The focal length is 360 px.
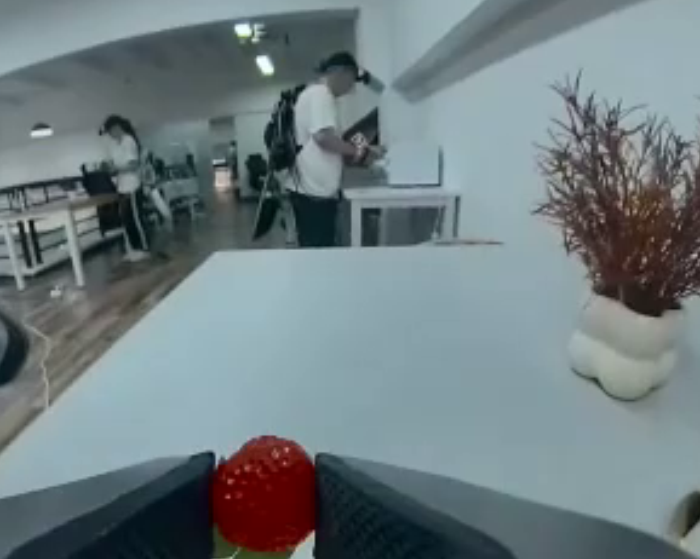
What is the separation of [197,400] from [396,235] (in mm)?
2722

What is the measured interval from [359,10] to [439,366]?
3010 mm

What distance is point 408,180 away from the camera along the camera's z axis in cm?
211.7

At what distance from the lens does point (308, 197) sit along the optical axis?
2001 mm

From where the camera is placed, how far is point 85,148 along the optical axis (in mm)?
3645

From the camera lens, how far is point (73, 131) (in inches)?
138.72

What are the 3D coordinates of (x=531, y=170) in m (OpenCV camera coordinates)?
(0.646, -0.376, 1.252)

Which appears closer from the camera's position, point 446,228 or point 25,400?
point 25,400

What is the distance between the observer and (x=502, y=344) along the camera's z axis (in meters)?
0.402

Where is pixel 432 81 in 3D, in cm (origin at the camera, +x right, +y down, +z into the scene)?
(53.4, -119.2, 211.2)

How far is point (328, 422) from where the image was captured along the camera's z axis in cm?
27.7

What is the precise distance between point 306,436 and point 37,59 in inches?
153.24

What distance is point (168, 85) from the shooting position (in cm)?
366.0

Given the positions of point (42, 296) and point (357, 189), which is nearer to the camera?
point (357, 189)

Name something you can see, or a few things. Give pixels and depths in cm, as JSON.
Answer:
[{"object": "strawberry", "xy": [262, 494], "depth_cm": 9.3}]

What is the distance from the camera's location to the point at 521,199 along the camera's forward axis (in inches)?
52.45

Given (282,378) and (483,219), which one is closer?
(282,378)

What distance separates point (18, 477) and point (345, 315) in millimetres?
387
